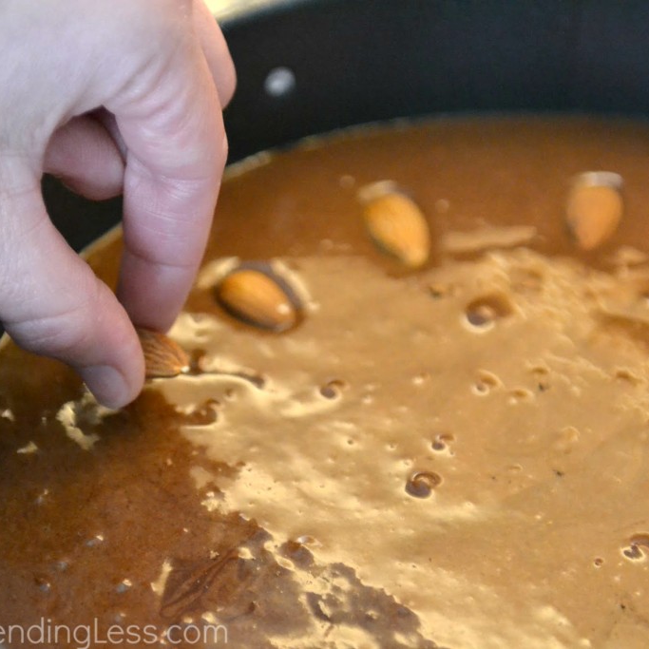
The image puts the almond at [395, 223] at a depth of thirteen inches.
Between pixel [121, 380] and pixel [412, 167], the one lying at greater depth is pixel [412, 167].
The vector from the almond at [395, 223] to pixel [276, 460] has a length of three inches.
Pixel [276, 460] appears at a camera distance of eleven inches.
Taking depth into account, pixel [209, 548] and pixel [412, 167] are four inches apart.
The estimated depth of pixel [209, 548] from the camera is eleven inches.
